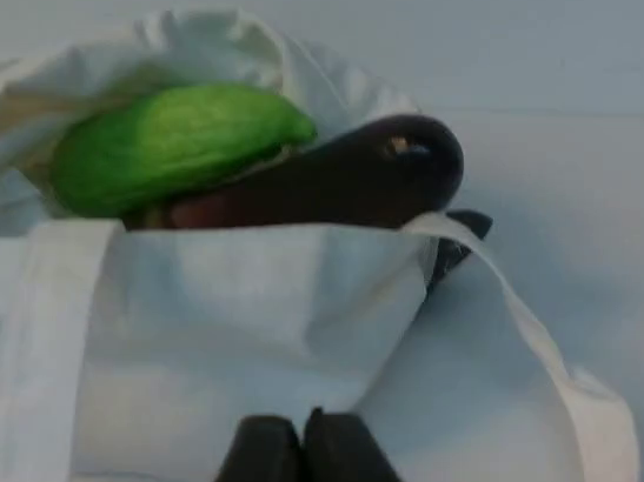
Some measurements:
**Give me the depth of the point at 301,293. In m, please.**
Roughly 0.339 m from the viewpoint.

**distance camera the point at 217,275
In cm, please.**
I'd say 33.5 cm.

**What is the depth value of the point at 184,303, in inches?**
About 13.2 in from the camera.

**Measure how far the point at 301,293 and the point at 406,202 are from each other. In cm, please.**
Around 7.4 cm.

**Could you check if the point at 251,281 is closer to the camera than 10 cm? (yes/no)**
No.

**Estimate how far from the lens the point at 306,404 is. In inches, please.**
It's 14.1 in away.

